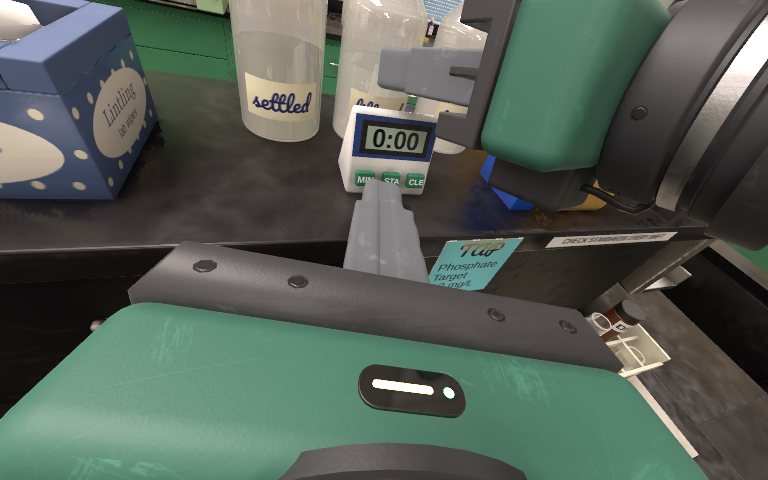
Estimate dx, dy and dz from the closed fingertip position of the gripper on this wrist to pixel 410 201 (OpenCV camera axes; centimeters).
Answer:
(2.5, -0.6, 5.9)

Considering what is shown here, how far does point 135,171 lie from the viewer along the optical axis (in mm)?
195

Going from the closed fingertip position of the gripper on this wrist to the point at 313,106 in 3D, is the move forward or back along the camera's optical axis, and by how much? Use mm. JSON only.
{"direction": "forward", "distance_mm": 69}

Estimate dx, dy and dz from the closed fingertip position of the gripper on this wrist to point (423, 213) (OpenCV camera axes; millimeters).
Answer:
(35, 5, 51)

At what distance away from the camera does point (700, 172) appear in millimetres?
80

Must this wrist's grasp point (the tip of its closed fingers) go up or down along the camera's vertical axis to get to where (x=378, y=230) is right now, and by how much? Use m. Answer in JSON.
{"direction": "down", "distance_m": 0.022}

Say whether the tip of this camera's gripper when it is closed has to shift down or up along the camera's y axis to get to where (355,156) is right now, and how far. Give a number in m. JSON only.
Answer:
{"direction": "up", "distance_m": 0.036}

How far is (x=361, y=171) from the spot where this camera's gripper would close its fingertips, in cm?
4.4

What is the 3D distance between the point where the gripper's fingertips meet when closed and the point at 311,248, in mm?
56

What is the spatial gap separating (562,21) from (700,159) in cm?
5.2

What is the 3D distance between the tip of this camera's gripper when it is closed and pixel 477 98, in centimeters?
9.6

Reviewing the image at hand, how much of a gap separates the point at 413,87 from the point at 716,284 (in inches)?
44.89

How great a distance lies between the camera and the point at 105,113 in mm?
168

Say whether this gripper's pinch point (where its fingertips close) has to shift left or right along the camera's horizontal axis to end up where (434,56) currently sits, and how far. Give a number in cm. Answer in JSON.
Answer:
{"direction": "right", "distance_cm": 3.0}

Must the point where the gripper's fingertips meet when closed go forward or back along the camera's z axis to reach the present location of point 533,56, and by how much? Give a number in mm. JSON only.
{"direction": "back", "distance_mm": 104}

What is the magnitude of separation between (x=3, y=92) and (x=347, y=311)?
189 mm

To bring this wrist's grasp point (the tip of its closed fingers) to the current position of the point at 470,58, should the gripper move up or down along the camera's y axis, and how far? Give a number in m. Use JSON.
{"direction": "up", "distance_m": 0.061}

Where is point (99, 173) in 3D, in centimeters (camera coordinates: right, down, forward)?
(-15.8, -3.7, 16.1)

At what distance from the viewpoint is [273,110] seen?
0.777 feet

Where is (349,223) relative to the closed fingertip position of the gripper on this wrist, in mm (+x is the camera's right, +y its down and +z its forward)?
(-22, 14, 23)
